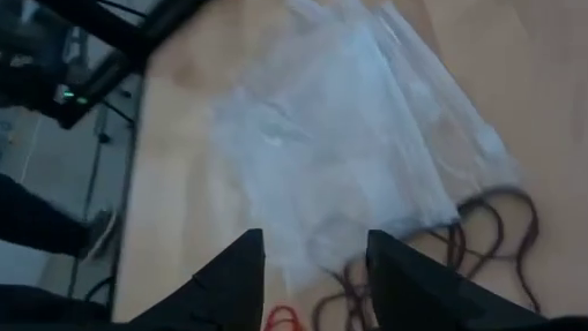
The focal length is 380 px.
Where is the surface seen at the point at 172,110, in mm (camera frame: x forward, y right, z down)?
(446, -146, -66)

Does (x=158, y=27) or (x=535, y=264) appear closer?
(x=535, y=264)

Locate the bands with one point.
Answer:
(459,243)

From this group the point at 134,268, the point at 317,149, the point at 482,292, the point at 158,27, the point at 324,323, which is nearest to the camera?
the point at 482,292

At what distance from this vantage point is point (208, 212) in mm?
333

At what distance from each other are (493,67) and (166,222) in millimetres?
308

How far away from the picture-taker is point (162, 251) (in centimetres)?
35.9

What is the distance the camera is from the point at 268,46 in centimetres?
35.9

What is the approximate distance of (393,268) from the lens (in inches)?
3.13

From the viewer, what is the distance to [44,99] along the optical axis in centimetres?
63.9

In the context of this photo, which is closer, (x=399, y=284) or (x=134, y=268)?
(x=399, y=284)

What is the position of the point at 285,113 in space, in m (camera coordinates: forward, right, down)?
(0.310, -0.007, -0.042)

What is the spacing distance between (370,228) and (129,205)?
0.318m

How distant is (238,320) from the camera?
6.6cm

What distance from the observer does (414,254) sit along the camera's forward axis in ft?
0.275

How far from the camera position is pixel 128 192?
44.8 centimetres

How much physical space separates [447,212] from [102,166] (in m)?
2.357

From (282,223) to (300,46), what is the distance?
155mm
